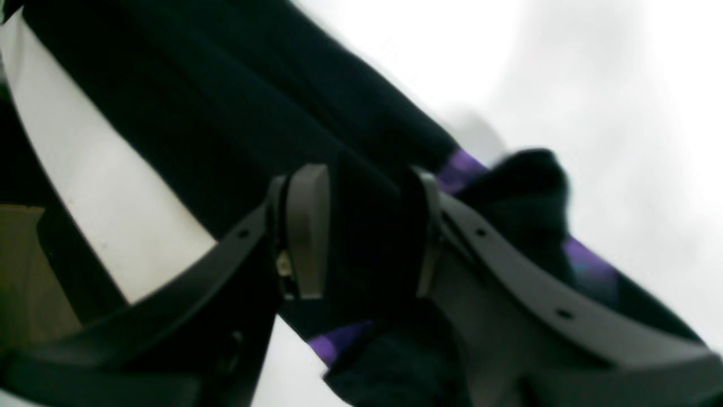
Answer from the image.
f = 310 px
In this image, the depth of the spot at (196,242) is roughly 0.218 m.
The estimated depth of the spot at (256,155) from the camera is 0.195 m.
The distance between the lens and the spot at (226,217) is 0.208 m.
The spot at (351,113) sits 0.180 m from the camera.
In camera coordinates, the spot at (570,197) has a depth of 0.148 m.
The distance between the lens and the spot at (113,231) is 0.244 m.
Taking depth into account, the spot at (226,217) and the spot at (113,231) are 0.113 m apart.
The camera sees the spot at (653,69) at a depth of 0.139 m.
